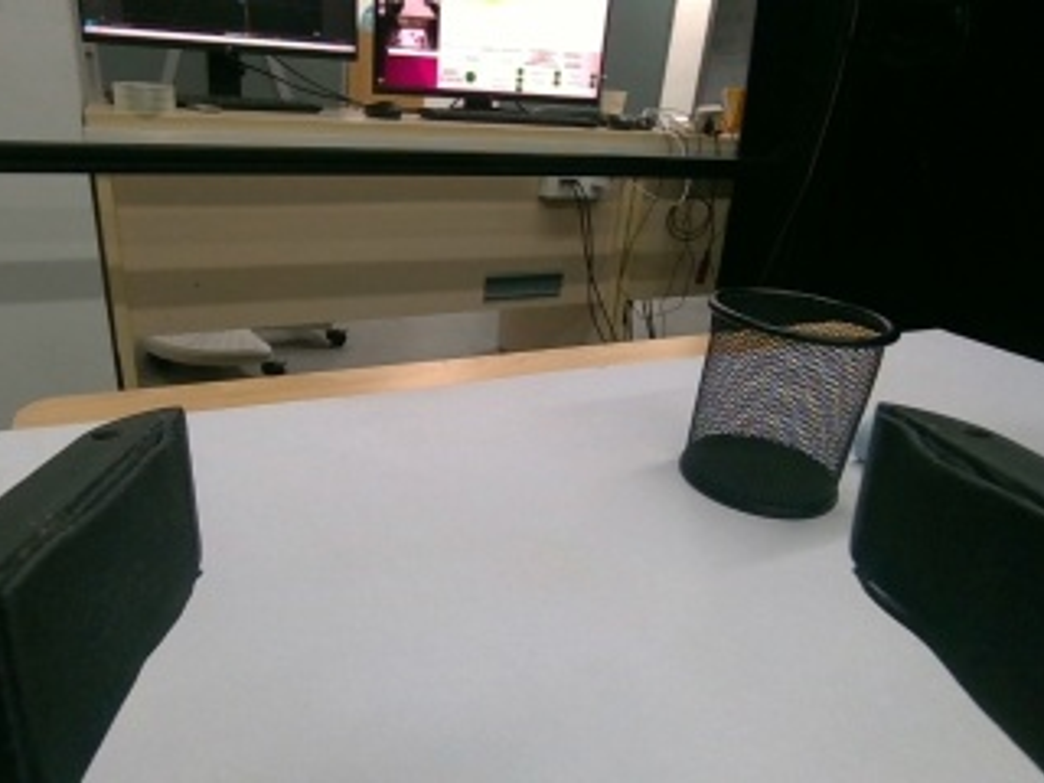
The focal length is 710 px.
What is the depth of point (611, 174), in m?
1.314
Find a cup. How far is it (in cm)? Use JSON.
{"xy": [794, 350], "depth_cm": 32.7}
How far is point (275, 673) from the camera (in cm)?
24.7
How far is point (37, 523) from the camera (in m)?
0.063
